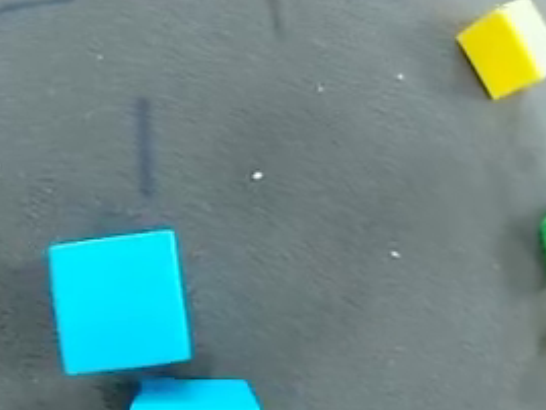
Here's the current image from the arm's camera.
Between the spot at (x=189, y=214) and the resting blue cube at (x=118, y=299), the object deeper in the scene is the spot at (x=189, y=214).
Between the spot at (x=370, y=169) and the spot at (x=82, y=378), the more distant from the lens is the spot at (x=370, y=169).
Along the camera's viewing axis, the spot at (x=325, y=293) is 13.2 centimeters out.
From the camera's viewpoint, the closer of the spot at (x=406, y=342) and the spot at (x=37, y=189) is the spot at (x=37, y=189).
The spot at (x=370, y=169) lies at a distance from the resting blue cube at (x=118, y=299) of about 9.2 centimeters.
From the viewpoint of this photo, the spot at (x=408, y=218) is 14.4 centimeters away.
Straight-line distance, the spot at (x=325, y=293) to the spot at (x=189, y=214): 4.9 centimeters.
